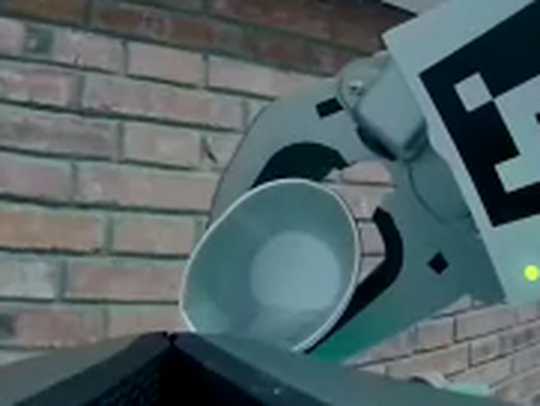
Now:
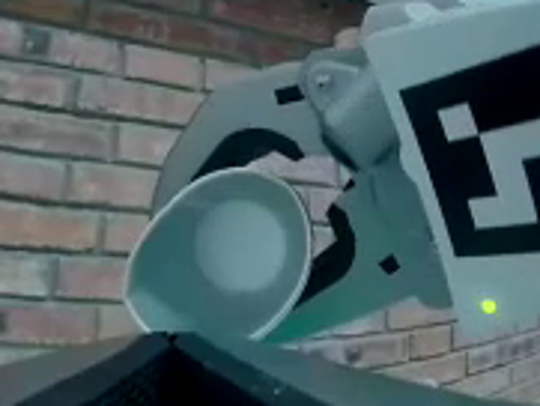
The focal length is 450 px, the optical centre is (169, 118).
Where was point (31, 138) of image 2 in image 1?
[35, 139]
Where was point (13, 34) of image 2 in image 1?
[15, 33]
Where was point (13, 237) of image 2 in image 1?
[20, 239]
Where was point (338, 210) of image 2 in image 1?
[383, 213]
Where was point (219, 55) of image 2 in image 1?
[221, 51]
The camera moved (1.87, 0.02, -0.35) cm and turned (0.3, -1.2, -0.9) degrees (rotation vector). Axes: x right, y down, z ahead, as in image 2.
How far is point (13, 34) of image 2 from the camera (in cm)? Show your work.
In image 1: (15, 33)
Lens distortion: too large to triangulate
Depth by eye ~ 56.0 cm
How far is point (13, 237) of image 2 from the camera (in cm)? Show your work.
In image 1: (20, 239)
Lens distortion: too large to triangulate
Depth by eye ~ 51.4 cm
